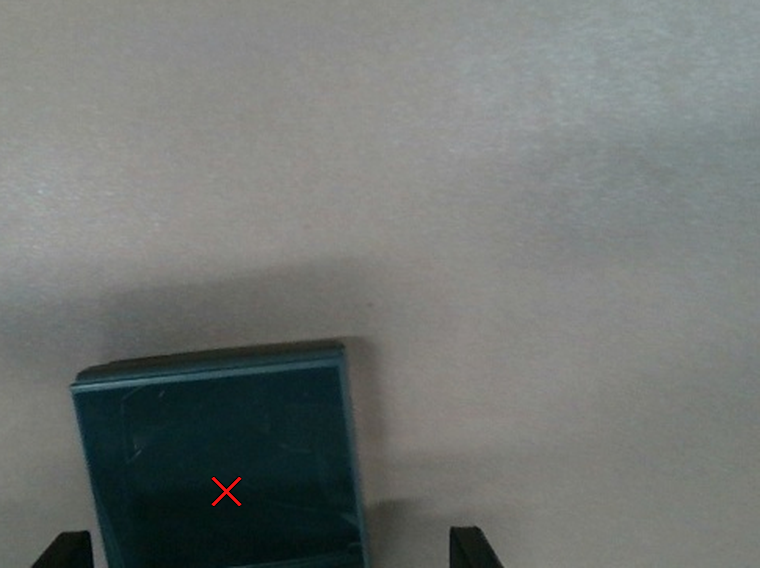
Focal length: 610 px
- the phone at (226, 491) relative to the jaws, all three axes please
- Left 1.1 centimetres, up 1.6 centimetres, back 0.5 centimetres.
